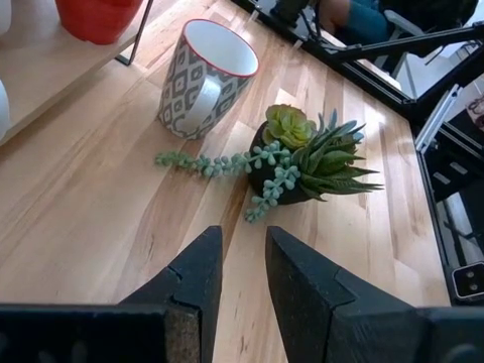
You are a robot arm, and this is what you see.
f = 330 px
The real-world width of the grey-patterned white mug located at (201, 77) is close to 74mm.
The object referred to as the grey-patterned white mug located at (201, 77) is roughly 123mm long.
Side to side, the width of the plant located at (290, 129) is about 54mm.
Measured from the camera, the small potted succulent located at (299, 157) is 321mm away.
